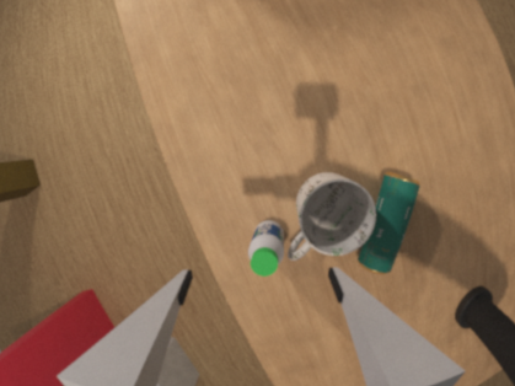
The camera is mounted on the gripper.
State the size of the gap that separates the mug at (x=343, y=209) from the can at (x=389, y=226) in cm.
About 2 centimetres

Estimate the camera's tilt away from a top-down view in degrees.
About 11°

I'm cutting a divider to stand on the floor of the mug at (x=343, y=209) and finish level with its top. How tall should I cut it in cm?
About 7 centimetres

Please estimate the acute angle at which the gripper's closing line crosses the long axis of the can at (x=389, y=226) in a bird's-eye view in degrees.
About 76°

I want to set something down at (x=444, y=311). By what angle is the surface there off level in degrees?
About 0°

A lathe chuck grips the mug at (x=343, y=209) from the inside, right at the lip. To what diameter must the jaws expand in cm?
About 8 centimetres

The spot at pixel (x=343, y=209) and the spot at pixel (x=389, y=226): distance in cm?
About 7 centimetres

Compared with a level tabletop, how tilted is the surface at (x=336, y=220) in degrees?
About 0°

